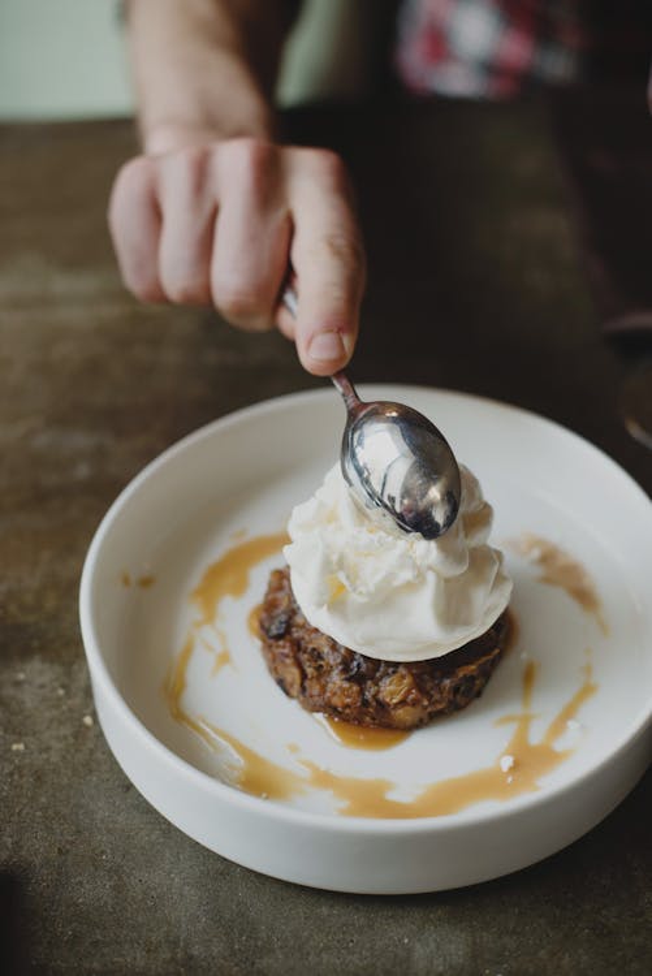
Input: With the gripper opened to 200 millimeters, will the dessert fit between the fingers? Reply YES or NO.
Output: YES.
